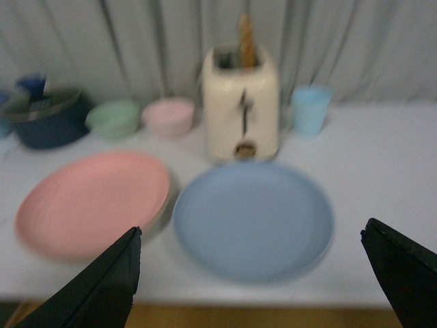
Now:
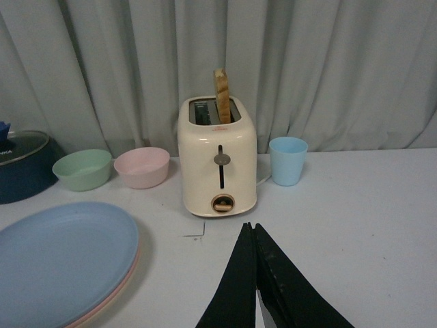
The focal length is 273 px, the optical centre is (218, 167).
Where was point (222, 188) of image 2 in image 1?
[245, 133]
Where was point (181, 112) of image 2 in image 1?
[205, 61]
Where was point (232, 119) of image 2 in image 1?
[256, 67]
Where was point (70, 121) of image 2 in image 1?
[99, 73]
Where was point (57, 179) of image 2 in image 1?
[91, 128]
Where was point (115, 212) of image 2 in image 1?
[146, 157]
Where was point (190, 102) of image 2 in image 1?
[214, 49]
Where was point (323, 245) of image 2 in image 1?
[341, 188]
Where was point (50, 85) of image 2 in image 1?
[78, 37]
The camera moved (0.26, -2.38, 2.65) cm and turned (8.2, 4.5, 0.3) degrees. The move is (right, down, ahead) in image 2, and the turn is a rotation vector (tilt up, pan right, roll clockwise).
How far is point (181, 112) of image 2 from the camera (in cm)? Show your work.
Same point in image 1: (205, 61)
Lens distortion: small
Corrected for the turn = (205, 61) rotated by (-8.2, -4.5, -0.3) degrees = (184, 103)
Disparity in y = 103 - 112 = -9 px, too small to triangulate
Estimated depth ≈ 50.7 cm
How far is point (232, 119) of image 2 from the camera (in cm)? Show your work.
Same point in image 1: (256, 67)
Lens distortion: small
Corrected for the turn = (256, 67) rotated by (-8.2, -4.5, -0.3) degrees = (233, 110)
Disparity in y = 110 - 119 = -9 px, too small to triangulate
Estimated depth ≈ 49.1 cm
